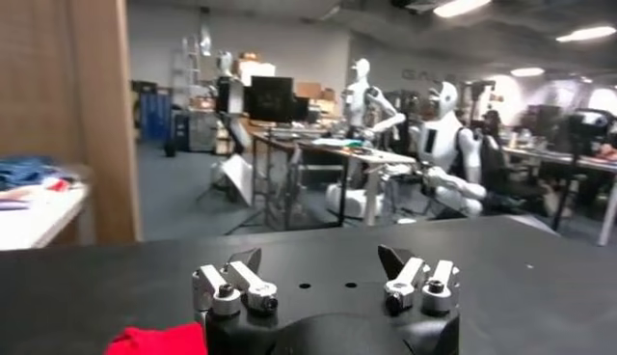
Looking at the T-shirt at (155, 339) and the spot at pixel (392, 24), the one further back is the spot at pixel (392, 24).
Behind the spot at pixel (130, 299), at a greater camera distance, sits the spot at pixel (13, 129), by 663 mm.
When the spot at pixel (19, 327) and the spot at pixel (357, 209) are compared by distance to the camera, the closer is the spot at pixel (19, 327).
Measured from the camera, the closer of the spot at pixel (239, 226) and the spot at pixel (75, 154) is the spot at pixel (75, 154).
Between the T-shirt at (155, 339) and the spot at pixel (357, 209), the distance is 2653 mm.
